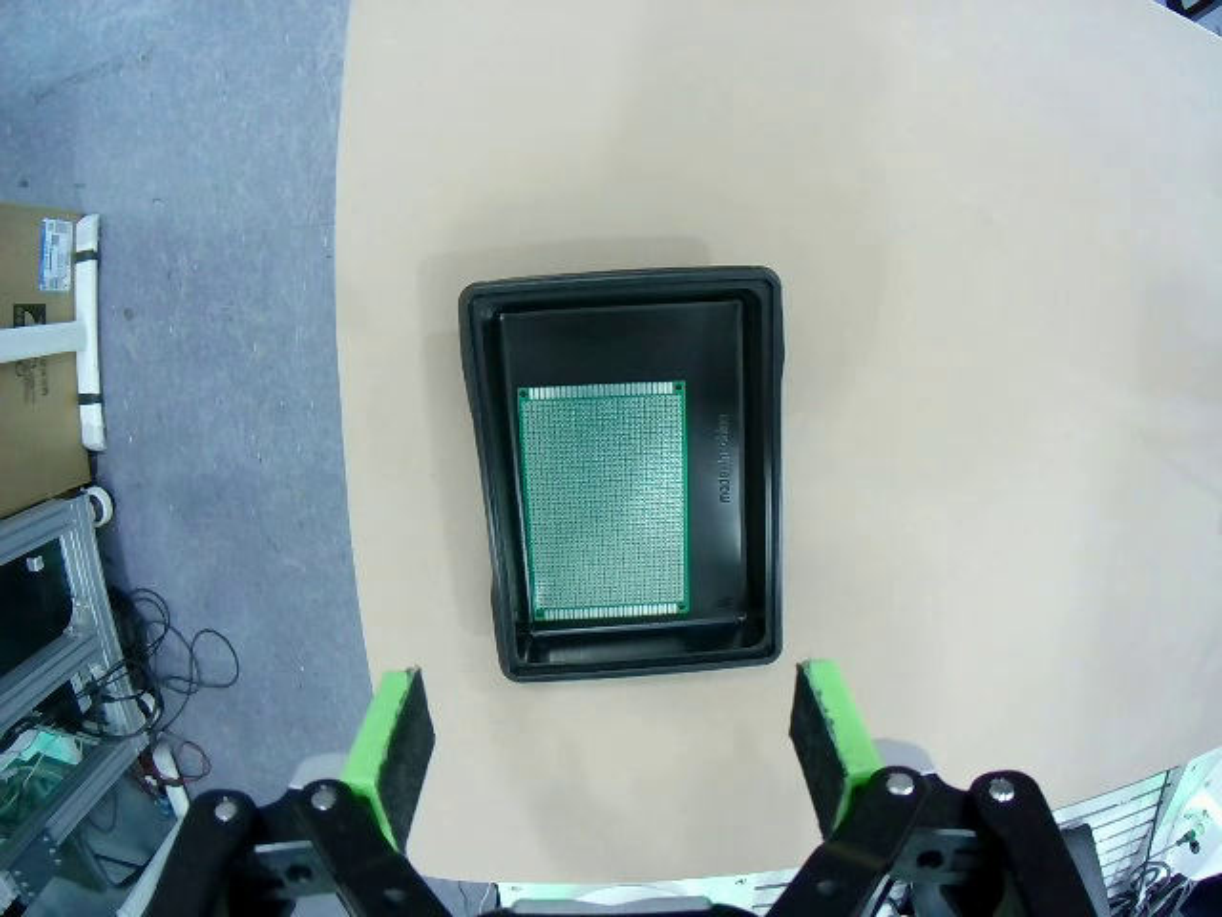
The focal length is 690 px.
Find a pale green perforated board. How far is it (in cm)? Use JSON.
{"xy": [604, 447], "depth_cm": 32.5}
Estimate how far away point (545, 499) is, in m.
0.330
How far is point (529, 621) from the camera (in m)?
0.337
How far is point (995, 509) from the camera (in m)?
0.346
